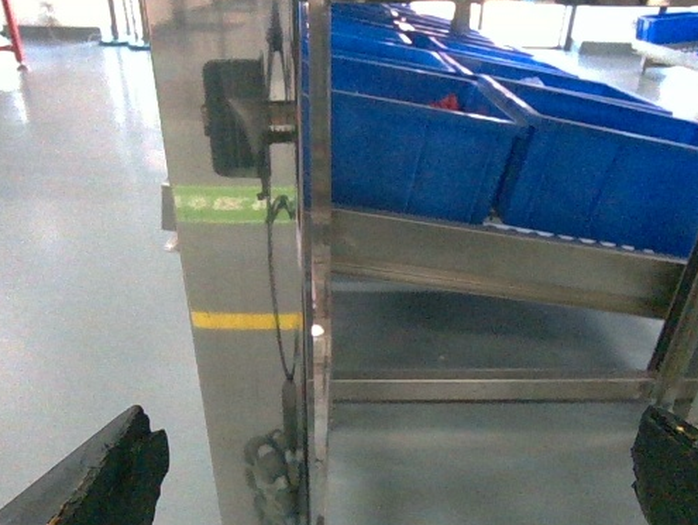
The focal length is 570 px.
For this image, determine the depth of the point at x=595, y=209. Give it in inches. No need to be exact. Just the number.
35

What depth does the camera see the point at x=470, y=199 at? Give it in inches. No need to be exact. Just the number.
34

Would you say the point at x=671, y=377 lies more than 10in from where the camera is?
Yes.

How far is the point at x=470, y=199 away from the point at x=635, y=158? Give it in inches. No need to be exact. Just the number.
10

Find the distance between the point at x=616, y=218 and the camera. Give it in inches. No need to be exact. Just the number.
36

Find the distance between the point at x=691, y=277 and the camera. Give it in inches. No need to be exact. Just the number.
33

